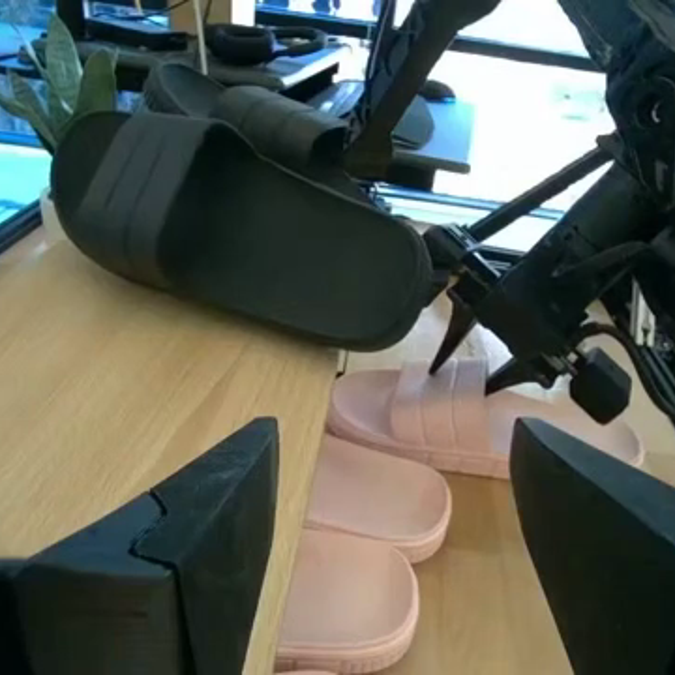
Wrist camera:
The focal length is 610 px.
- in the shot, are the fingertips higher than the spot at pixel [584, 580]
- yes
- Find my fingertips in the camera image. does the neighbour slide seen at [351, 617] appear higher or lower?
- lower
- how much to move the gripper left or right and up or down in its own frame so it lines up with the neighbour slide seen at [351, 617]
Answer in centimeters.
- left by 0.1 centimeters / down by 20.4 centimeters
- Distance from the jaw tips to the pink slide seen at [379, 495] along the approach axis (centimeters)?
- 26.5 centimeters
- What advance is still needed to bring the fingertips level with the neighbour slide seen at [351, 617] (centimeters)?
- 17.0 centimeters
